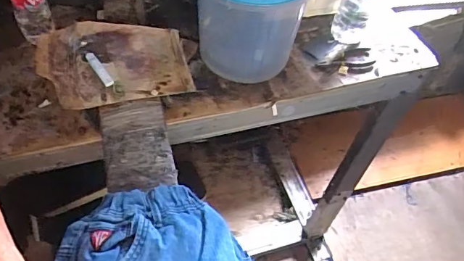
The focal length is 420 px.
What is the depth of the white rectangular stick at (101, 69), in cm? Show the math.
Edges: (87, 52), (111, 86)
Real size ≈ 6.5 cm
Size in pixels = sqrt((111 - 87)^2 + (86 - 52)^2) = 42 px
Distance = focal length * real size / size in pixels = 420 * 6.5 / 42 = 65.0 cm
